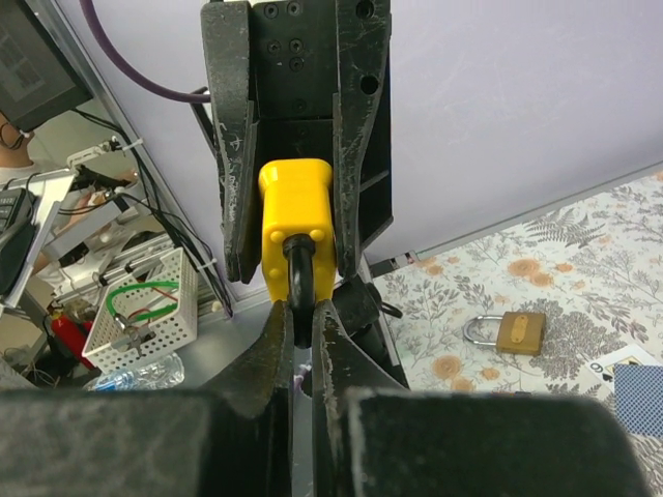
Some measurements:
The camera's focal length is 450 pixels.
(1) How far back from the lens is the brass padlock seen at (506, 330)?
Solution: 23.1 inches.
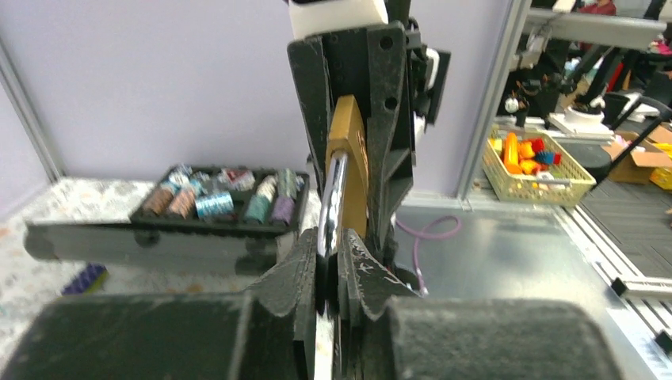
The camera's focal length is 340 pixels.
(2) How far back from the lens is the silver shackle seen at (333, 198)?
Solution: 5.3 inches.
